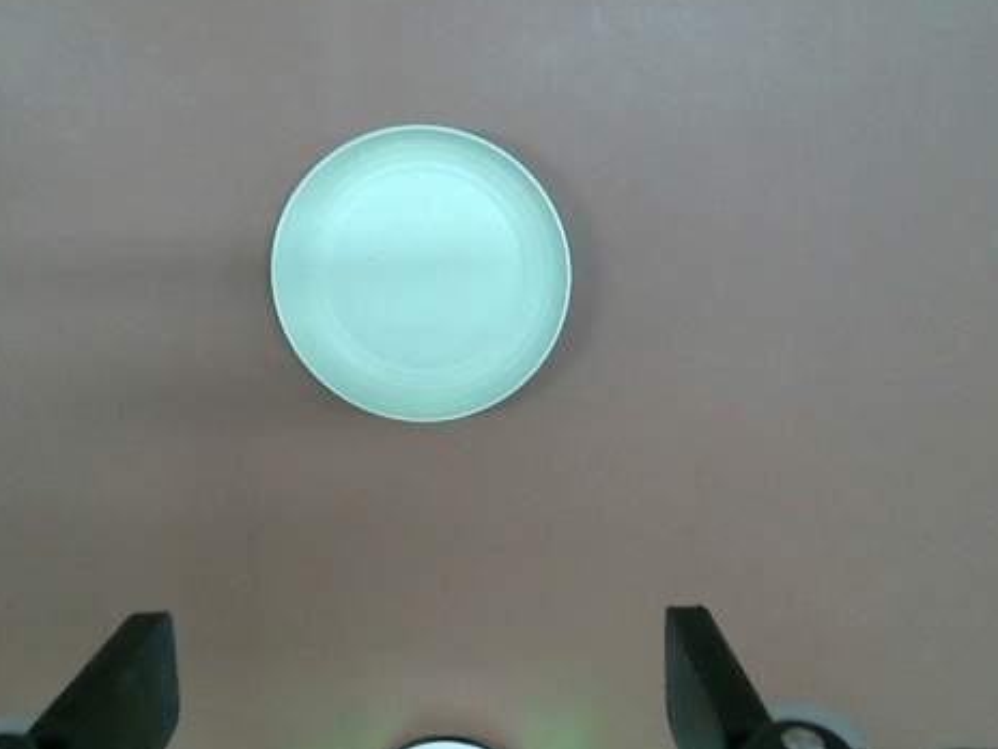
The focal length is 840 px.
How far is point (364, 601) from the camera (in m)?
0.717
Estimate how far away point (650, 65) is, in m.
0.601
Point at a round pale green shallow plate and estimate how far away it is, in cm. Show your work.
Pixel: (420, 261)
Edges: (272, 273), (568, 273)
Size in the image = 568 - 272 = 296 px
Actual size: about 22.4 cm
Depth = focal length * actual size / size in the image = 840 * 22.4 / 296 = 63.6 cm
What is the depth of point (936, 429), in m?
0.656
